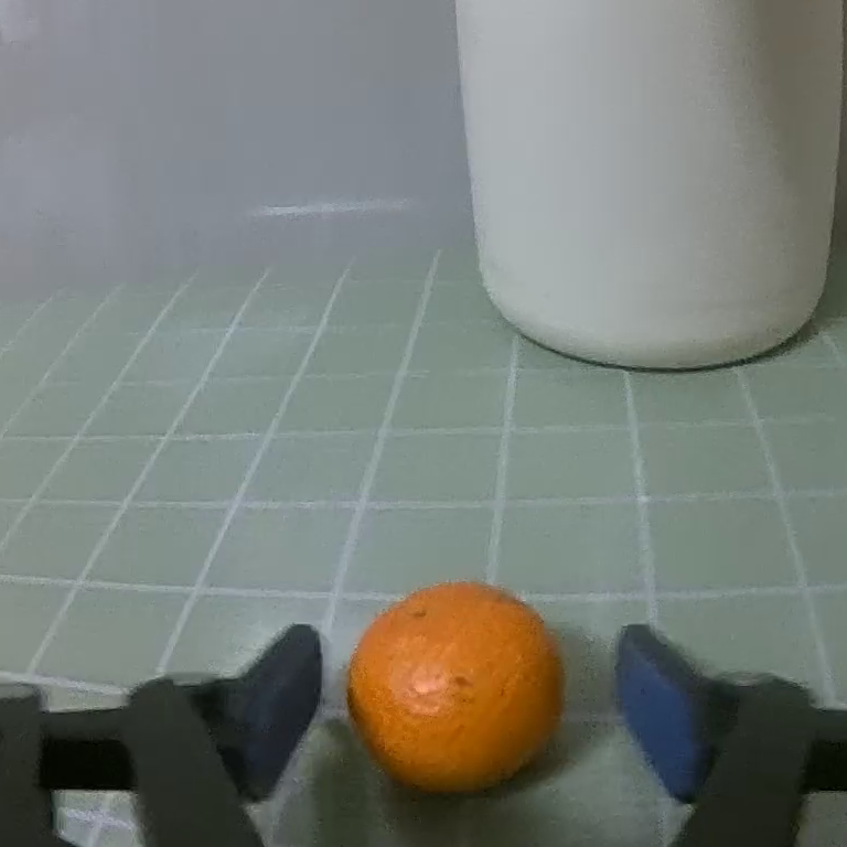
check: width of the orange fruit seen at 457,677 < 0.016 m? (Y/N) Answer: N
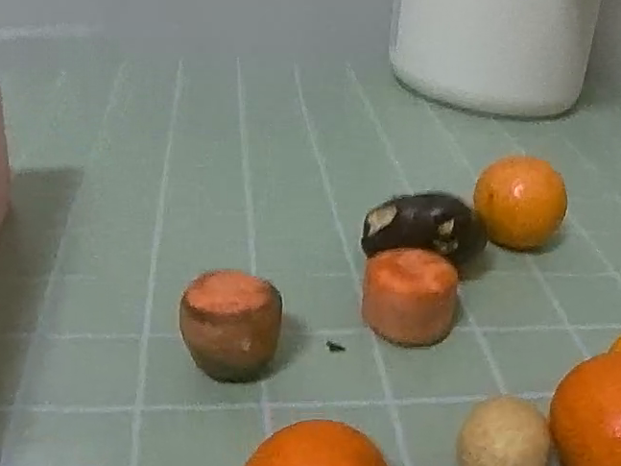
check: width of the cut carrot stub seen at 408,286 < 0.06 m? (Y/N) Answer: Y
